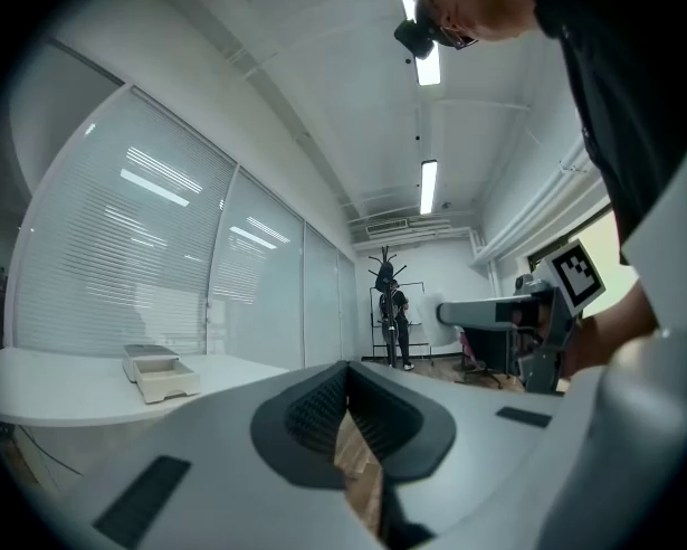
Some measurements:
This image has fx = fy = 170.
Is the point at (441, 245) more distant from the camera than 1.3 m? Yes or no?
Yes

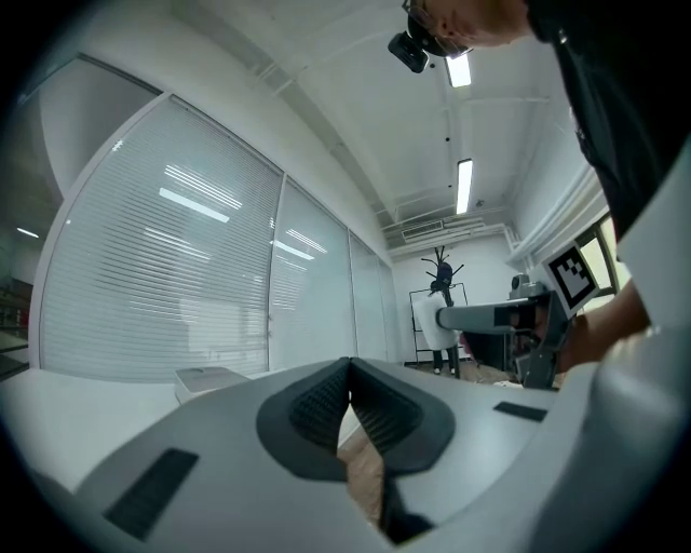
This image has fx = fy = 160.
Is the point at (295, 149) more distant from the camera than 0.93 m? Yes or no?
Yes

